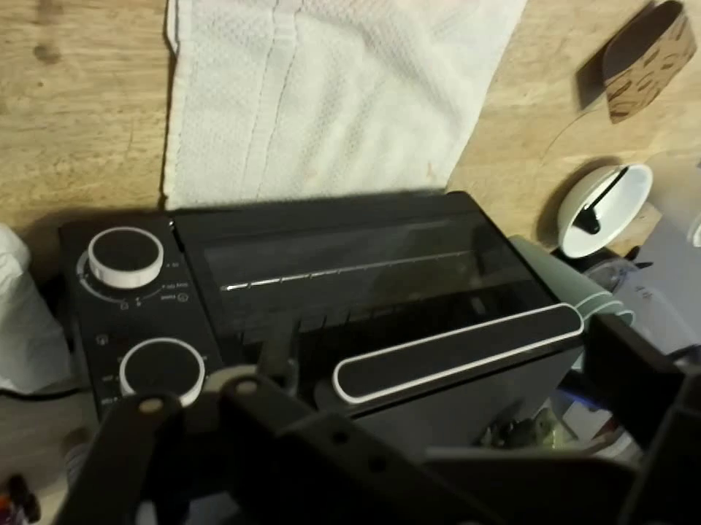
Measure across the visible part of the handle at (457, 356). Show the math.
Real span: about 2.9 cm
Edges: (451, 331), (462, 372)
Span in pixels = sqrt((462 - 451)^2 + (372 - 331)^2) = 42 px
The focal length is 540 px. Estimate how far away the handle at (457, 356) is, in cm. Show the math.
Distance from the camera = focal length * real span / span in pixels = 540 * 2.9 / 42 = 37.3 cm
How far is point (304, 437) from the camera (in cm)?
9.0
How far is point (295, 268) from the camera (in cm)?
39.8
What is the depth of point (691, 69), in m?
0.60
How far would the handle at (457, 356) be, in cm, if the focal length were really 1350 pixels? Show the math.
Distance from the camera = focal length * real span / span in pixels = 1350 * 2.9 / 42 = 93.2 cm
